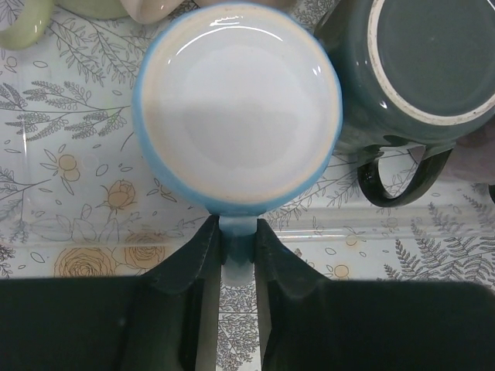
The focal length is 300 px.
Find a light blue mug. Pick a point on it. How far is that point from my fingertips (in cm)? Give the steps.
Where the fingertips would meet: at (238, 225), depth ≈ 14.9 cm
Light blue mug: at (237, 100), depth ≈ 10.8 cm
Forward = object depth - fingertip depth = 10.8 - 14.9 = -4.1 cm
Right of the fingertips ≈ 0.0 cm
Down from the fingertips ≈ -4.9 cm
Distance = √(forward² + right² + down²) = √((-4.1)² + 0.0² + (-4.9)²) = 6.4 cm
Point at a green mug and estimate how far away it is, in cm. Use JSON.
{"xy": [413, 62], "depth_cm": 12.1}
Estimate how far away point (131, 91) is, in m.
0.192
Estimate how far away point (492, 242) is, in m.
0.238
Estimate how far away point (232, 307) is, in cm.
21.5
